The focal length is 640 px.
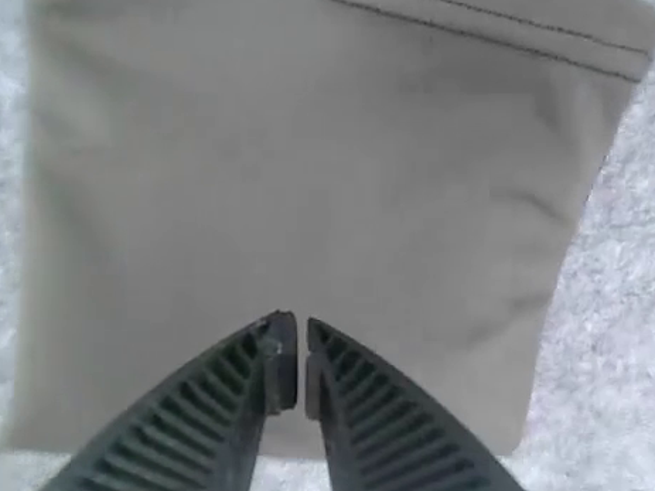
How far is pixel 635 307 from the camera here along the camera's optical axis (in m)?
0.243

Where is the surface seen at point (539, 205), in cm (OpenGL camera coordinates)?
(7.5, 1.4, -22.5)

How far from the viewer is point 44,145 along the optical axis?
204mm

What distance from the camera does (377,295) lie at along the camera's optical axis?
0.710 ft

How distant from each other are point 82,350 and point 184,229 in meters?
0.053

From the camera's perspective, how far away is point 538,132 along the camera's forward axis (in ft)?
0.704

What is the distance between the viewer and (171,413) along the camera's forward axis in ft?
0.333

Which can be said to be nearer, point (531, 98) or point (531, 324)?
point (531, 98)

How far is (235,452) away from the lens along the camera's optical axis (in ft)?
0.330

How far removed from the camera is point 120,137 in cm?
19.6

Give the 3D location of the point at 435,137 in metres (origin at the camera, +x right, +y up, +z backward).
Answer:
(0.036, 0.036, -0.212)

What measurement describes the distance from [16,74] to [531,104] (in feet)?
0.538

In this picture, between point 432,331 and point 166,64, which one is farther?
point 432,331

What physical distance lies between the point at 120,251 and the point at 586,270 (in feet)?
0.542

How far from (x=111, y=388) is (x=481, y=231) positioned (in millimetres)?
136

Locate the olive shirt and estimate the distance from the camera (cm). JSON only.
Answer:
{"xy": [303, 160], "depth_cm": 20.5}

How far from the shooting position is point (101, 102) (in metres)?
0.199

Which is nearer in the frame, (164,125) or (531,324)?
(164,125)
